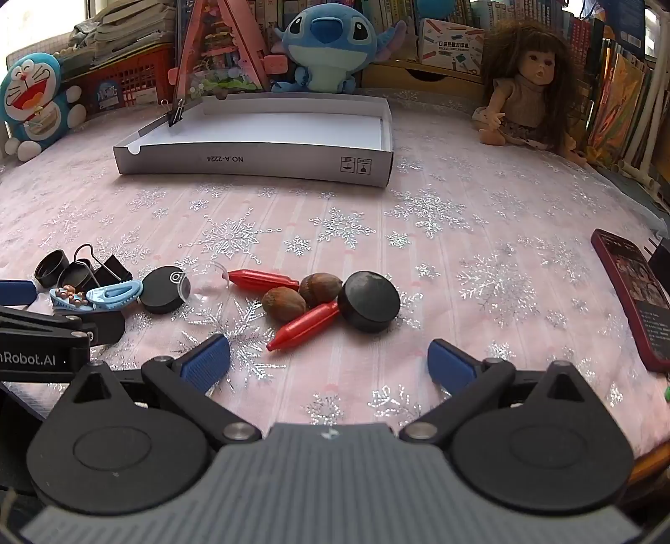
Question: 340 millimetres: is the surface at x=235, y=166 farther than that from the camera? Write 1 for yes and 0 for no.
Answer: 0

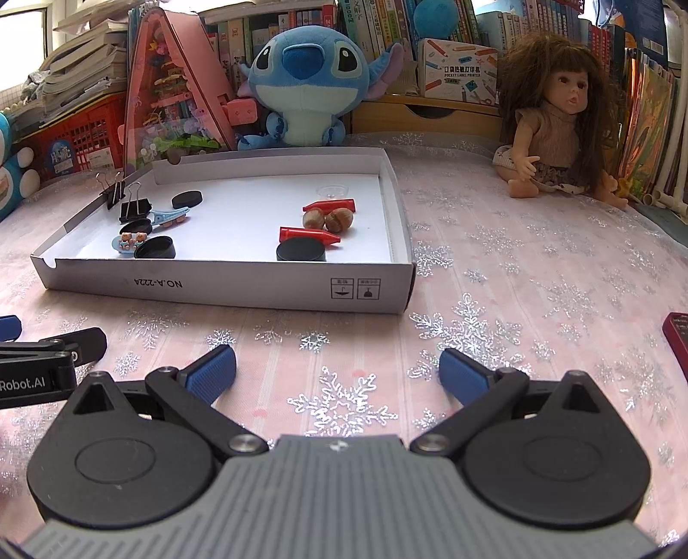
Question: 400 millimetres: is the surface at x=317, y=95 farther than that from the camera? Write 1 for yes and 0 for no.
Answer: 0

